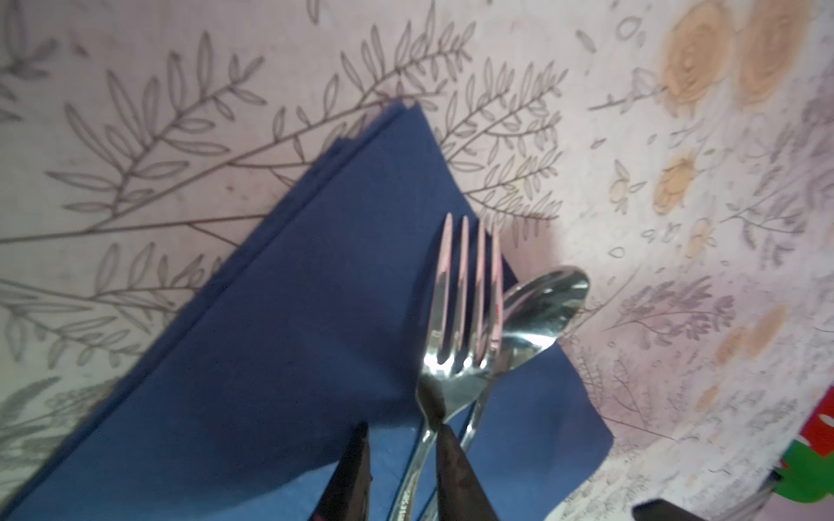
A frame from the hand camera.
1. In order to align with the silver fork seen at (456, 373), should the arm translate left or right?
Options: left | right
right
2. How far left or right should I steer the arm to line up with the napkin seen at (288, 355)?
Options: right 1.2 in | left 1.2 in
left 1.2 in
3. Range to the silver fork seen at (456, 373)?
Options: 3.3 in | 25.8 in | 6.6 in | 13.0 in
3.3 in
